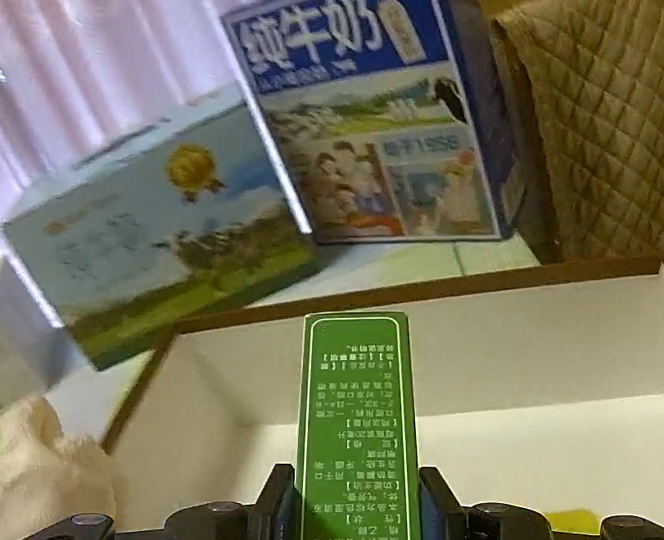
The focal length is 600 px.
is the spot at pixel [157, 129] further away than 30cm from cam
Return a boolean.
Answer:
true
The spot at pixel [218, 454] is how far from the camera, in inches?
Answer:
18.1in
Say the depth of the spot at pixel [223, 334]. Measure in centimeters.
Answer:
43.3cm
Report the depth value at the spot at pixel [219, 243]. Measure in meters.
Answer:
0.607m
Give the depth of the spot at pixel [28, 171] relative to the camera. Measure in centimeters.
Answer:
146.8cm
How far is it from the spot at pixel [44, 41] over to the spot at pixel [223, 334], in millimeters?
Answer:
1264mm
